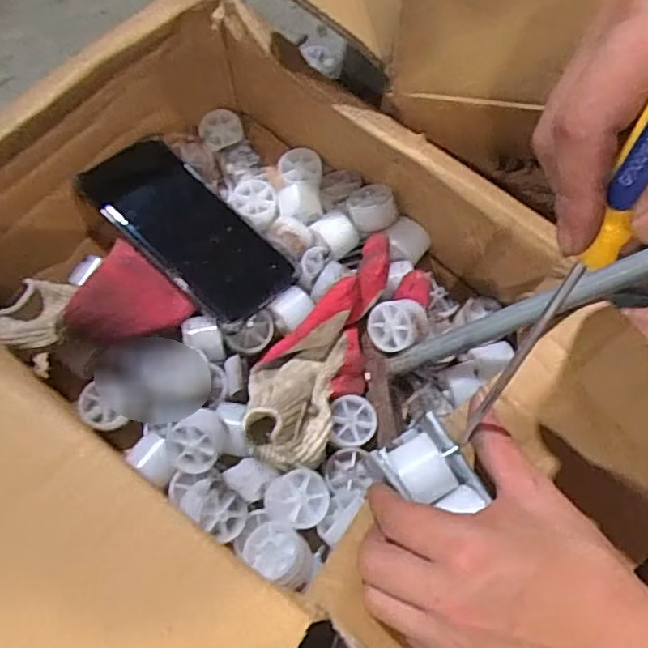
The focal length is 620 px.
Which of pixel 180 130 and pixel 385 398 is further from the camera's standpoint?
pixel 180 130

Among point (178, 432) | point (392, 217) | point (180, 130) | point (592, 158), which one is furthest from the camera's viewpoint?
point (180, 130)

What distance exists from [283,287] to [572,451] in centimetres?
22.3

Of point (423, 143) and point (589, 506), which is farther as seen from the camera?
point (423, 143)

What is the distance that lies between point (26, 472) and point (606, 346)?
0.31 metres

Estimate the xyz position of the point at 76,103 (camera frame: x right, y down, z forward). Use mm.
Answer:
(-168, -149, 418)

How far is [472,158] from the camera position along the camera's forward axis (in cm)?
43.6

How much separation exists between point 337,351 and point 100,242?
8.79 inches

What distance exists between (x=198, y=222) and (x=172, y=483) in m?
0.19

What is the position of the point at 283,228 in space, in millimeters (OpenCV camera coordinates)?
(-30, -72, 469)

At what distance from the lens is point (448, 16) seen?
35.8 centimetres

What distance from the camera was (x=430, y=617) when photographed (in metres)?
0.28

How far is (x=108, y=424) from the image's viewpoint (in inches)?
16.64

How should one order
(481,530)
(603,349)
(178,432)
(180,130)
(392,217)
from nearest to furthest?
1. (481,530)
2. (603,349)
3. (178,432)
4. (392,217)
5. (180,130)

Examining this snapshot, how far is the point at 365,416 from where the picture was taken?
1.397ft

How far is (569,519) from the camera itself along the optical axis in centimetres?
28.5

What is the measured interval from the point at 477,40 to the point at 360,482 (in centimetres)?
28.4

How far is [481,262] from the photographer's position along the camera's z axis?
43.0 centimetres

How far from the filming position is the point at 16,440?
0.996 ft

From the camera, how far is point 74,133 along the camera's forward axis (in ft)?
1.44

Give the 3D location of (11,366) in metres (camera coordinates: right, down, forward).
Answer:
(-0.164, 0.022, 0.324)

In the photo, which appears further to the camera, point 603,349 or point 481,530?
point 603,349

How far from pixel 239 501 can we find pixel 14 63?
19.07 inches
